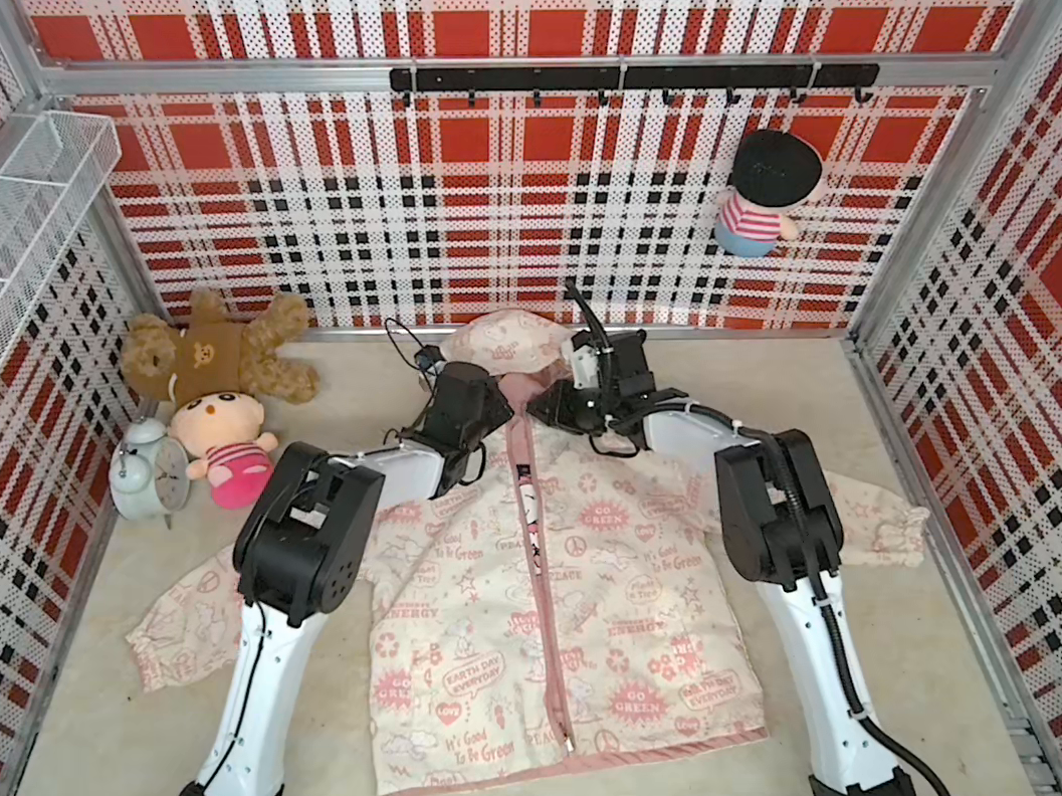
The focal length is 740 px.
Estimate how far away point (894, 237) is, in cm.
113.1
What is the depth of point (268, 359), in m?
1.125
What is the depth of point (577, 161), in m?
1.046
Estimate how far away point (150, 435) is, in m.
0.958
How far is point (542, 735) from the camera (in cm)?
82.7
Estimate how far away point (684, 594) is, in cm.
92.8
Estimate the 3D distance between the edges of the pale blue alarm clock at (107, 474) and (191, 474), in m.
0.119
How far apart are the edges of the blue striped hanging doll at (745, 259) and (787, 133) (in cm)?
16.7
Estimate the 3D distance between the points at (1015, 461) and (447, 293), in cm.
84.3
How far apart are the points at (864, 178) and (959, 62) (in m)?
0.186
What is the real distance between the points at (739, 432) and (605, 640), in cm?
33.1
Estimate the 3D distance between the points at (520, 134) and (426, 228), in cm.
21.2
